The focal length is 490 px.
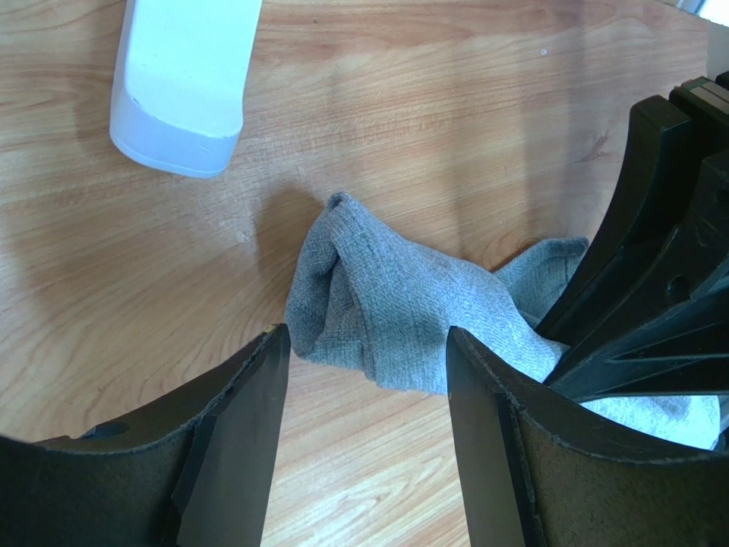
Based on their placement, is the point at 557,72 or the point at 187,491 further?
the point at 557,72

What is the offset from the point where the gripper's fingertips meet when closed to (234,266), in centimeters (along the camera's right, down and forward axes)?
(-4.3, -2.3, 1.0)

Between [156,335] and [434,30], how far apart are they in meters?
0.144

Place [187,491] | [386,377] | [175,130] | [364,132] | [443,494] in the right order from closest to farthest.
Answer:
1. [187,491]
2. [175,130]
3. [386,377]
4. [364,132]
5. [443,494]

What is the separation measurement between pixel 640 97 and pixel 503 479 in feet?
0.790

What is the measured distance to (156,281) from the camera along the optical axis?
5.82 inches

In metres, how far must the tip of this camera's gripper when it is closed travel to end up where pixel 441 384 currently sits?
0.032

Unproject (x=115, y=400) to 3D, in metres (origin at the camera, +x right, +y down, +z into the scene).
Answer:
(-0.075, 0.038, 0.148)

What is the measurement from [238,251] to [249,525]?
0.084 meters

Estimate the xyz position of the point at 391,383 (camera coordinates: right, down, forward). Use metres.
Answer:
(0.008, 0.034, 0.154)

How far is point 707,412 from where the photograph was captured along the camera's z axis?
25.4cm

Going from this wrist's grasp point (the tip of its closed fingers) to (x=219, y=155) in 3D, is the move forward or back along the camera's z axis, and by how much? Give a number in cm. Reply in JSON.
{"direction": "back", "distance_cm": 2.5}

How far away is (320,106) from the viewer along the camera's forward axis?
0.538 feet

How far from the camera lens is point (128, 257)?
0.468 feet

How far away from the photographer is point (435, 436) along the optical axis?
22.3 centimetres

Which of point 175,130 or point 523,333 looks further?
point 523,333

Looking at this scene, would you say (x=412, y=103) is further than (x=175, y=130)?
Yes

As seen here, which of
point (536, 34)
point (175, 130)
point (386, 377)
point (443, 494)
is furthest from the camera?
point (443, 494)

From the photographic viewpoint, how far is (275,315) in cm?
17.0

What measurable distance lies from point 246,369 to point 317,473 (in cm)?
10.4

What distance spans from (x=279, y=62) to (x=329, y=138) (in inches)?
1.12

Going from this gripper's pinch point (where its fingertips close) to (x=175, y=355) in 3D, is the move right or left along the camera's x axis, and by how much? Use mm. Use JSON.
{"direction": "left", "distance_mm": 60}

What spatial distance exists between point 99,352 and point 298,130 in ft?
0.299

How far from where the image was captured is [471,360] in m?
0.114

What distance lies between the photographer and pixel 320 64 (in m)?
0.161

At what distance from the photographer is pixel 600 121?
0.239 meters

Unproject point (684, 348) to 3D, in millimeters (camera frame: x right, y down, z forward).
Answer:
(115, 27, 174)
